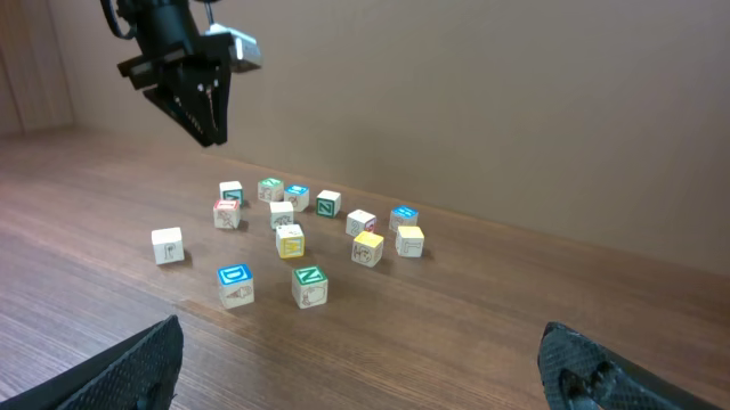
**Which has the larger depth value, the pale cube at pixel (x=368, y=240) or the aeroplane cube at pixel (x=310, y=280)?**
The pale cube

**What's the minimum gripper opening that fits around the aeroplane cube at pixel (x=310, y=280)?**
Approx. 3.6 cm

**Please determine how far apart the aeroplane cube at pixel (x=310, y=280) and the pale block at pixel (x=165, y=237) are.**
Approx. 18.6 cm

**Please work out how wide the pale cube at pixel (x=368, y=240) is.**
Approx. 3.5 cm

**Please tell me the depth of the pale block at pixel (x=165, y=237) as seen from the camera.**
Approx. 42.4 cm

